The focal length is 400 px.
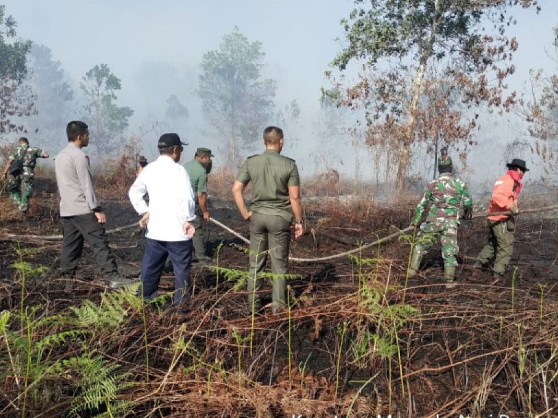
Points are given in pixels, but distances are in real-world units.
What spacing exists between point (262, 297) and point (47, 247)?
3.32 metres

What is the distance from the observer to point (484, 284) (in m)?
4.68

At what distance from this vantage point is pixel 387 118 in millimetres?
14664

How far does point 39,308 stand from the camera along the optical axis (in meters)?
3.78

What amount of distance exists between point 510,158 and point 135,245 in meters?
32.0

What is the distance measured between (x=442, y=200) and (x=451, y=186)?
211mm

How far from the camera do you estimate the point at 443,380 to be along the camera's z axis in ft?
9.26

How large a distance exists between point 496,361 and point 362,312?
111 centimetres

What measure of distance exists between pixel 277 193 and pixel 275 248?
1.83ft

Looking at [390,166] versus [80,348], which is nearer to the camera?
[80,348]

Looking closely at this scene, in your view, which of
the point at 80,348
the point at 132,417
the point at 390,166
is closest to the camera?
the point at 132,417

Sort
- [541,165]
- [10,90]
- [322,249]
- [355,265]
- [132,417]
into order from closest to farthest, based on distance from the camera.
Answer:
[132,417], [355,265], [322,249], [541,165], [10,90]

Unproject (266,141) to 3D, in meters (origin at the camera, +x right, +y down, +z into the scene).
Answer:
(-0.12, -0.70, 4.15)

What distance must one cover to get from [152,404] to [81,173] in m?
3.02

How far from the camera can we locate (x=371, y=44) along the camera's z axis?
610 inches

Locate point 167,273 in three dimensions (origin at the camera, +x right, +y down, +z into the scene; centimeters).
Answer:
(-154, 90, 562)

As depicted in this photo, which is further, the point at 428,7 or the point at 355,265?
the point at 428,7

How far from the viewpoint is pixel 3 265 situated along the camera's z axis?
5.71 metres

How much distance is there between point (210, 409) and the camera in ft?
7.99

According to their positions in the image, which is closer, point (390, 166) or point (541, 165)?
point (541, 165)

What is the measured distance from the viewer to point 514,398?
2.60 meters

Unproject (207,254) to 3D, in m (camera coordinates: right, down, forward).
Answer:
(-1.21, 0.78, 6.93)

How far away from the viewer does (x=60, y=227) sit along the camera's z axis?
8598 mm
